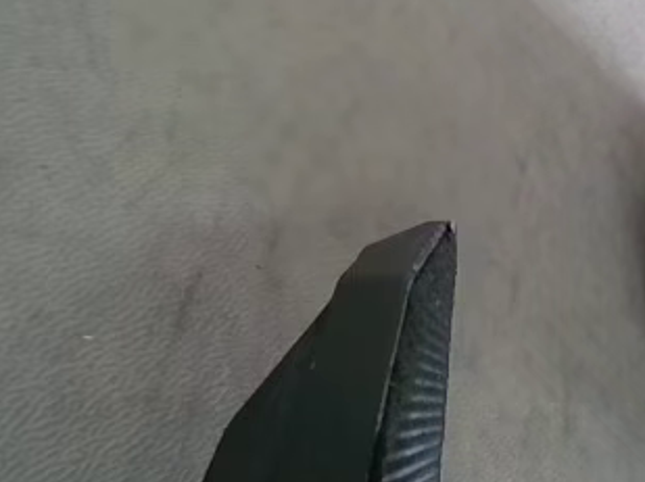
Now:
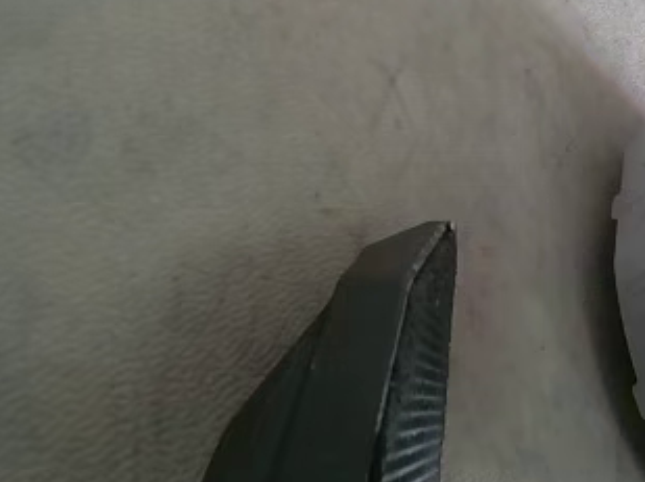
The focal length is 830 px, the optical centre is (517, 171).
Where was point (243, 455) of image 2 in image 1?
on the gripper
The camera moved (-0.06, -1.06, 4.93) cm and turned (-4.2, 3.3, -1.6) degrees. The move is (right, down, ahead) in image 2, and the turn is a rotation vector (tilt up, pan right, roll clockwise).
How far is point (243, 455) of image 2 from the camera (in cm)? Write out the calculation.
Match in image 1: it moves with the camera, so can't triangulate
Estimated depth ≈ 6.7 cm
